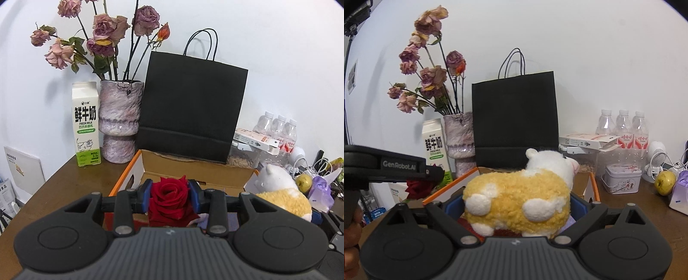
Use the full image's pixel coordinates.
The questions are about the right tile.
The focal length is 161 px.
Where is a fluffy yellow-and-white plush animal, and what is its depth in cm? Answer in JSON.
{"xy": [518, 200], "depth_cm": 10.4}
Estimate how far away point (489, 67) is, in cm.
51.9
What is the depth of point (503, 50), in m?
0.487
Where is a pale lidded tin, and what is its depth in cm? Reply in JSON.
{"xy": [622, 181], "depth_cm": 35.9}
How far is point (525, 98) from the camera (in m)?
0.406
